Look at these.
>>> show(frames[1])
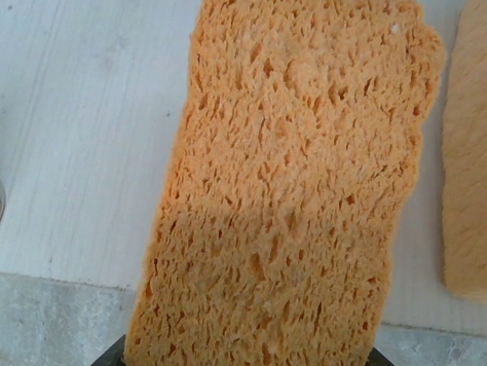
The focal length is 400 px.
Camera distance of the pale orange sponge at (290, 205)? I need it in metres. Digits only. 0.072
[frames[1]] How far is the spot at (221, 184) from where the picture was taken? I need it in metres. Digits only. 0.074
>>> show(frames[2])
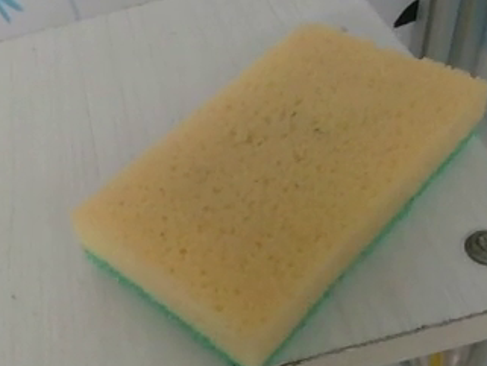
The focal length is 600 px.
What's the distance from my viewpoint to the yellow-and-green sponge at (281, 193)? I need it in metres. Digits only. 0.167
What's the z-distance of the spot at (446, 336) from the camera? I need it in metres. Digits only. 0.162
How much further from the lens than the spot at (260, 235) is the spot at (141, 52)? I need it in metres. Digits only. 0.101
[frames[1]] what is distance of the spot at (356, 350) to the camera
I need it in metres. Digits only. 0.072
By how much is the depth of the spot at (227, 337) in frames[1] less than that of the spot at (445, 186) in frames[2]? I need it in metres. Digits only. 0.119
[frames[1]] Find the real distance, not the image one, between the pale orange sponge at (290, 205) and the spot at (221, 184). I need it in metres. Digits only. 0.013
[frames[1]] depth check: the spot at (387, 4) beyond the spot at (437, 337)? No.
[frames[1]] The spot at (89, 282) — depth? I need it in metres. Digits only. 0.117
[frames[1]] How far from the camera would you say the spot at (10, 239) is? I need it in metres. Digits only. 0.121
